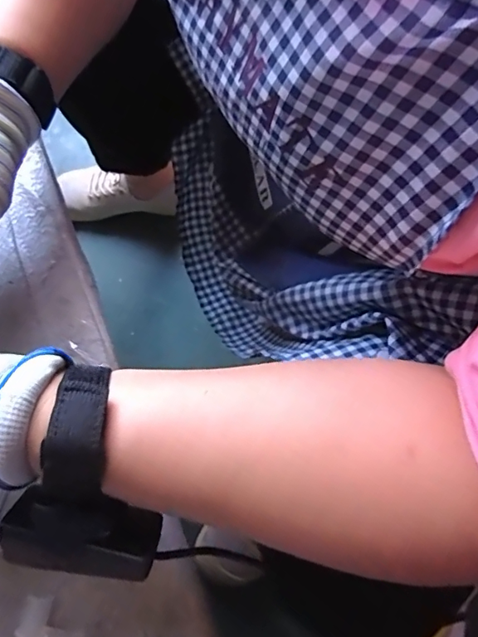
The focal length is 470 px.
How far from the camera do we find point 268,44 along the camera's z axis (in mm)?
195

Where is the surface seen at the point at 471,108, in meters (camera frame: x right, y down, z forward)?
(0.074, -0.068, 0.157)

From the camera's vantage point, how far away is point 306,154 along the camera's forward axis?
21.1 centimetres

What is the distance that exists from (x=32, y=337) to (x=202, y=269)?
0.717ft

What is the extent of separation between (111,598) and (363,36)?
30.2 centimetres

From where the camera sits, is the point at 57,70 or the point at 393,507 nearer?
the point at 393,507

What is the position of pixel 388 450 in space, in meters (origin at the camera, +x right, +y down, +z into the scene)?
(0.057, 0.051, 0.194)

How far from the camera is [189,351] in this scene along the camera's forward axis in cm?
71.2

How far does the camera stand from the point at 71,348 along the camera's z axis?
1.032 ft

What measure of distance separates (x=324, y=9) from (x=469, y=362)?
14.2 centimetres

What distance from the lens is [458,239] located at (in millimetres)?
184

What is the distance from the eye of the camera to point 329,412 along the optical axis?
8.39 inches

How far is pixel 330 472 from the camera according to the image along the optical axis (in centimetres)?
19.7

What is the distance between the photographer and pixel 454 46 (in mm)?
150

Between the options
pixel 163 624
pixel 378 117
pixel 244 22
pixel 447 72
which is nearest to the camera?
pixel 447 72

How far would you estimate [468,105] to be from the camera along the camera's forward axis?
15.8cm

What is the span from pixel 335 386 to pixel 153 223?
0.574m

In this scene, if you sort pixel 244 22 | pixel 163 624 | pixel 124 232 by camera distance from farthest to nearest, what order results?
pixel 124 232 > pixel 163 624 > pixel 244 22

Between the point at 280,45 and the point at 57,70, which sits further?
the point at 57,70

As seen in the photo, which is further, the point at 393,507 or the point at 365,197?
the point at 365,197

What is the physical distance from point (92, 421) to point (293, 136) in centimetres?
15.0

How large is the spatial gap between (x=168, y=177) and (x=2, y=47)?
0.437 metres

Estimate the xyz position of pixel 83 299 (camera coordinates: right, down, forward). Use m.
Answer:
(-0.111, -0.014, 0.325)
